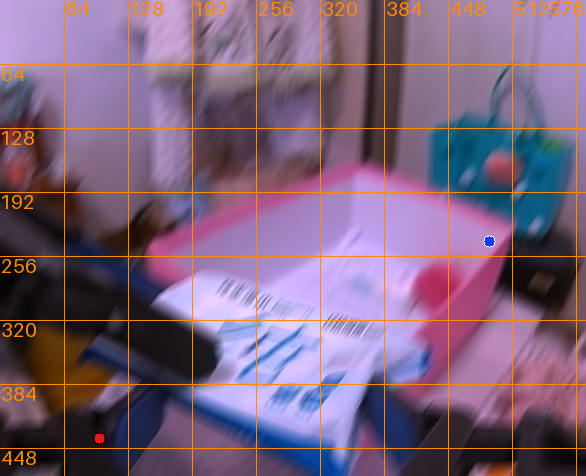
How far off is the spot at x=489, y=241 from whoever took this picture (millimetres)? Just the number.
431
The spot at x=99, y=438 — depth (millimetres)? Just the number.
74
